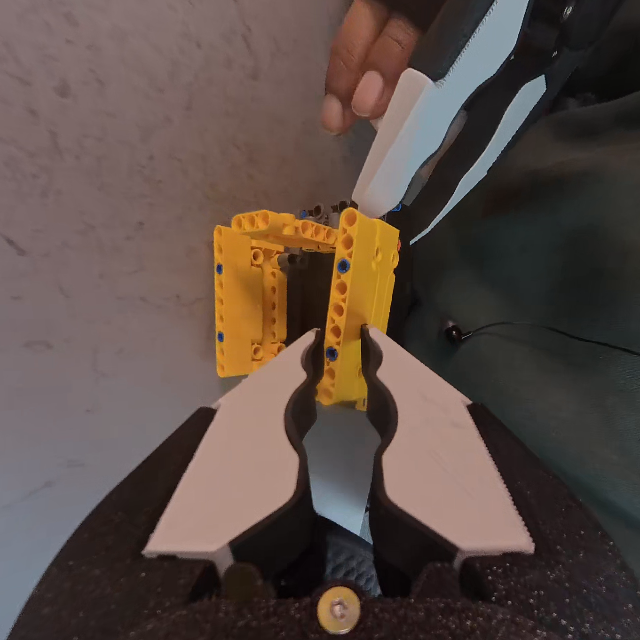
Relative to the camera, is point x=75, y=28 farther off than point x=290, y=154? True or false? False.
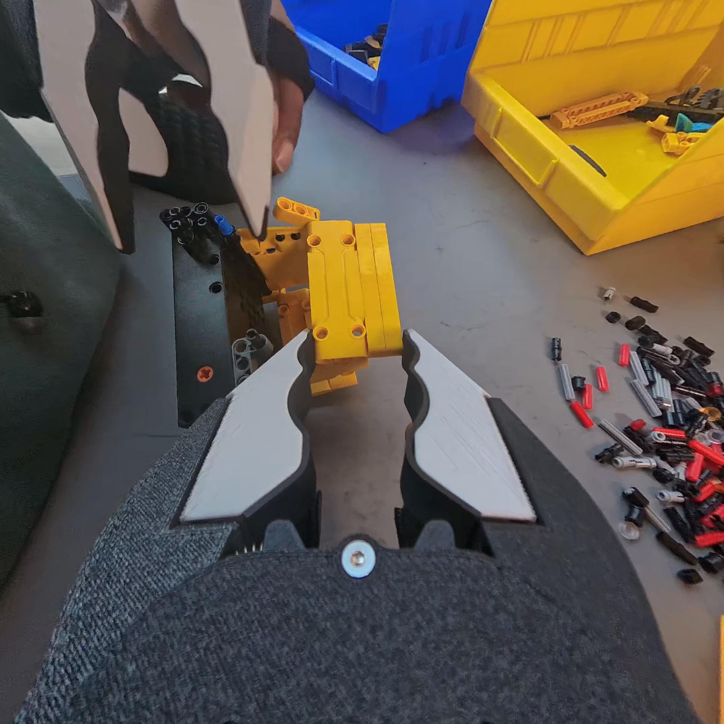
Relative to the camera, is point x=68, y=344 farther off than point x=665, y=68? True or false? False.
